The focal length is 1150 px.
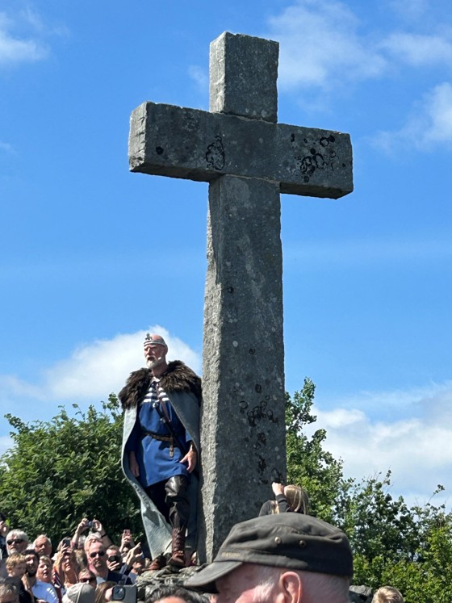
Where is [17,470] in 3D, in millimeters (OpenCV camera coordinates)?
(-3379, 2732, 18656)

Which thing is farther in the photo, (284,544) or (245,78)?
(245,78)

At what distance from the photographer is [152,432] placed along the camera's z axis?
8.51 m

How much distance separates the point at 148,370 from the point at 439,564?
555 inches

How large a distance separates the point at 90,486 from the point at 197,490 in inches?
365

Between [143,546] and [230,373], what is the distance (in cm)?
616

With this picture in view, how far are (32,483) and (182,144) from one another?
1103 centimetres

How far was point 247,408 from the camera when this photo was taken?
326 inches

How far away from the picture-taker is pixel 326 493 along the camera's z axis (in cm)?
2389

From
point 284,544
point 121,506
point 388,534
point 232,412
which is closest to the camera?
point 284,544

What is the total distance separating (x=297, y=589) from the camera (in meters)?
2.53

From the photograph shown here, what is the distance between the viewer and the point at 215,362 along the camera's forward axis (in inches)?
325

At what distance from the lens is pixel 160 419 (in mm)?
8500

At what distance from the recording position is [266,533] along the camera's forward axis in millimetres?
2604

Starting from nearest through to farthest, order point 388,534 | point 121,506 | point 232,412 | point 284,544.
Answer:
point 284,544, point 232,412, point 121,506, point 388,534

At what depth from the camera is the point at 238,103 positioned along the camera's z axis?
8703 millimetres

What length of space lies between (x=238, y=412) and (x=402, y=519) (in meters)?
17.6

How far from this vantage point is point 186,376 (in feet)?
27.8

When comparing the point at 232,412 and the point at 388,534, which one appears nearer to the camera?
the point at 232,412

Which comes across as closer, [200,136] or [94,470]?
[200,136]

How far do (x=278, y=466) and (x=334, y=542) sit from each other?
5810 mm

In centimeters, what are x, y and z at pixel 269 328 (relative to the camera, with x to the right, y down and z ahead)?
(32, 20, 845)

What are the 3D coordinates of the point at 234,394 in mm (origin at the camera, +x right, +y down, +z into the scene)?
(61, 664, 8242)
